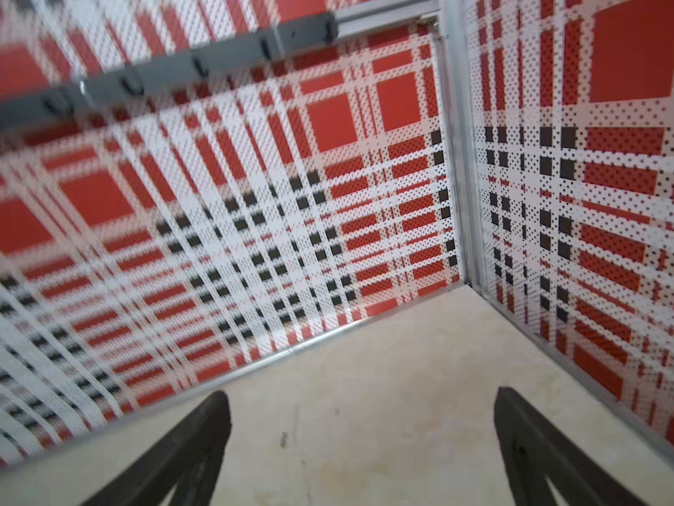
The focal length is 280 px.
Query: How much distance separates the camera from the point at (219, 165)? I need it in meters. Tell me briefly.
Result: Along the camera's viewing axis, the point at (219, 165) is 0.456m out.
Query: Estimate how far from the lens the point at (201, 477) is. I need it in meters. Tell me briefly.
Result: From where the picture was taken, the point at (201, 477) is about 0.087m away.
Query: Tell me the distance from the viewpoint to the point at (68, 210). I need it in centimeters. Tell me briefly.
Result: Looking through the camera, the point at (68, 210) is about 44.8cm away.
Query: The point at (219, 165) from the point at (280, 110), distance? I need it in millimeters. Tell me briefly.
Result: Going straight from the point at (219, 165) to the point at (280, 110) covers 123mm.
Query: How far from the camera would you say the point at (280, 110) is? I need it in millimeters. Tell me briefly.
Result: The point at (280, 110) has a depth from the camera of 435mm.
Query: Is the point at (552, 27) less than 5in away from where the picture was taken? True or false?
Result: false
